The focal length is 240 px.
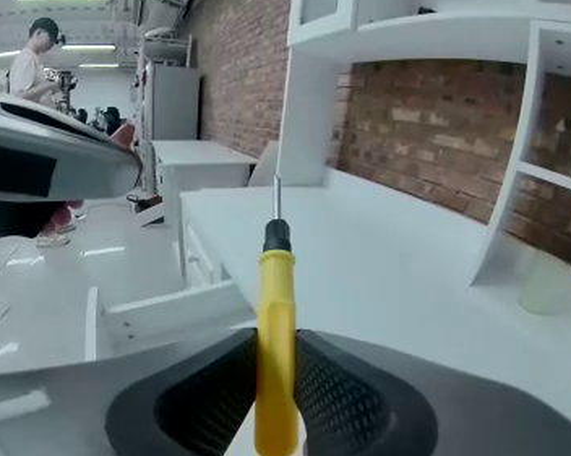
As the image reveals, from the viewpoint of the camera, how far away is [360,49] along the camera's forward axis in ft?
2.086

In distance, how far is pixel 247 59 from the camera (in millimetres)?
1570

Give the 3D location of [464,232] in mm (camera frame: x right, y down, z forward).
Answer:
(497, 18, 596)

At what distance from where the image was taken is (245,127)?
68.35 inches

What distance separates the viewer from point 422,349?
0.288 meters

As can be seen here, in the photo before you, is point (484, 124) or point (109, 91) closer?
point (484, 124)

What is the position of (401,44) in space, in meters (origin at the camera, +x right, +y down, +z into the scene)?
(0.315, -0.489, 0.526)

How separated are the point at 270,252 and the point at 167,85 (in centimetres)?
287.9

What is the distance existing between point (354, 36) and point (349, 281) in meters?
0.621

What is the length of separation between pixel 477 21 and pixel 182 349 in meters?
0.623

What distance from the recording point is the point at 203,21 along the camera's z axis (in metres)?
2.277

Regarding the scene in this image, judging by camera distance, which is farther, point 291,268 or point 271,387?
point 291,268

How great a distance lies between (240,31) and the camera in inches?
62.67

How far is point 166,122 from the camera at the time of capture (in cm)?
238.1

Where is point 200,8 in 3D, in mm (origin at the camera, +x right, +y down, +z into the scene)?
(-1072, -2763, 2346)

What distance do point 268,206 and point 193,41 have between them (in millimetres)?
3239

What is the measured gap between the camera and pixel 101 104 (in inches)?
177.99

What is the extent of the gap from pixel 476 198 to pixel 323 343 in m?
0.770

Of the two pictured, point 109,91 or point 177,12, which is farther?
point 109,91

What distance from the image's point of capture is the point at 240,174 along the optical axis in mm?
1475

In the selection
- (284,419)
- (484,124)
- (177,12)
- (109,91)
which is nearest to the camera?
(284,419)

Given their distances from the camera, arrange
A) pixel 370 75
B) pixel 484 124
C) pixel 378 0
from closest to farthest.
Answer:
pixel 378 0 → pixel 484 124 → pixel 370 75

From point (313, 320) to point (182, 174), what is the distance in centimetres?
120.9
